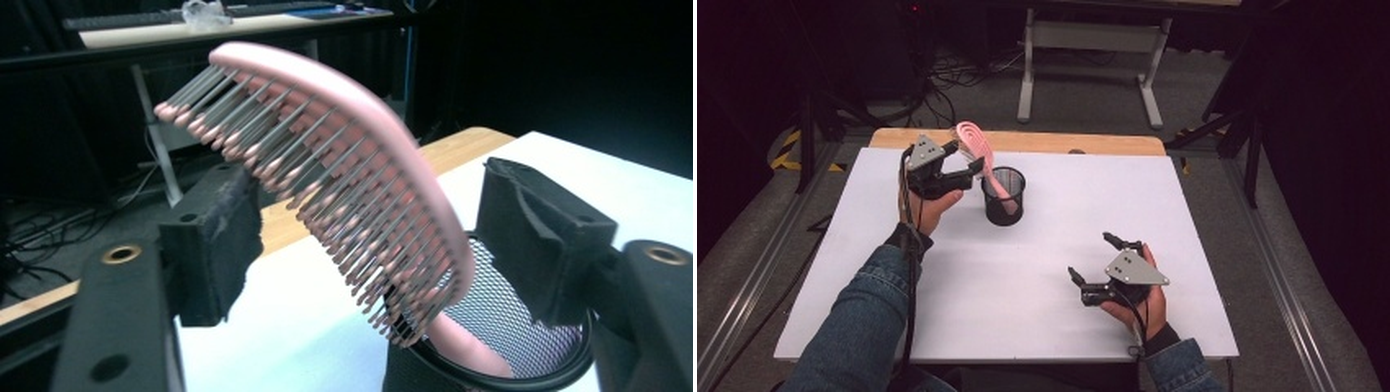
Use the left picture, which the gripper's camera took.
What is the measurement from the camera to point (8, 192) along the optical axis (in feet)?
4.27

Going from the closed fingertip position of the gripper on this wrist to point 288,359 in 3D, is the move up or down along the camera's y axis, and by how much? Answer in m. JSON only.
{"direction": "down", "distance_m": 0.110}

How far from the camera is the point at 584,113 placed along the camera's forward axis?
38.06 inches

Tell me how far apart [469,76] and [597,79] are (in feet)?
1.57

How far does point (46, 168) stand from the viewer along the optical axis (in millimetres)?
1291

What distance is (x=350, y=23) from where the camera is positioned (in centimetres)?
111.4

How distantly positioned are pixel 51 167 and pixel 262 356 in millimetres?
1484

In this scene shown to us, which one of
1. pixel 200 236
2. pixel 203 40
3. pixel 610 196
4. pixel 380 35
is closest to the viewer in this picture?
pixel 200 236

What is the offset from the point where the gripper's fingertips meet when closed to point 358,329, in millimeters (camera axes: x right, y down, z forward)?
(-1, 96, 150)

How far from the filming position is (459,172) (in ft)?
1.49

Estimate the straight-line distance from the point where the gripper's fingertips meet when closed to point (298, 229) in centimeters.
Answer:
28.9

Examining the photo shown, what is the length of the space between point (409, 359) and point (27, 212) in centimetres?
185.4

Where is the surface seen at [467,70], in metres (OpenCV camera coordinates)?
(0.454, -0.467, 1.317)

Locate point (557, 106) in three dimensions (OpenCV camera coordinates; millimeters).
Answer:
(621, -263, 1034)

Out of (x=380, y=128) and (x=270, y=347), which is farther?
(x=270, y=347)

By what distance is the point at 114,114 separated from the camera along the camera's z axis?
1.38 metres

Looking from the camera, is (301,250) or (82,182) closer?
(301,250)

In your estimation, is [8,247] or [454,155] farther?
[8,247]

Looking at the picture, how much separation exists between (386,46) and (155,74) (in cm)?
146.6

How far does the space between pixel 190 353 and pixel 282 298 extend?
76mm

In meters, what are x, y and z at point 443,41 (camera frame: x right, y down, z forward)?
(0.356, -0.566, 1.292)

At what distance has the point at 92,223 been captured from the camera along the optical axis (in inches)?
59.30

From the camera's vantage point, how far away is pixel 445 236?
0.10m

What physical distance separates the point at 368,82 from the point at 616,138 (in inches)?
67.50

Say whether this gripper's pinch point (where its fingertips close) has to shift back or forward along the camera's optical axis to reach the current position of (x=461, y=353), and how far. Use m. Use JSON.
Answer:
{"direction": "forward", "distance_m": 0.037}

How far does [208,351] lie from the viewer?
0.25m

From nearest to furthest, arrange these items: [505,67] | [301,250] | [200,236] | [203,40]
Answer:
1. [200,236]
2. [301,250]
3. [203,40]
4. [505,67]
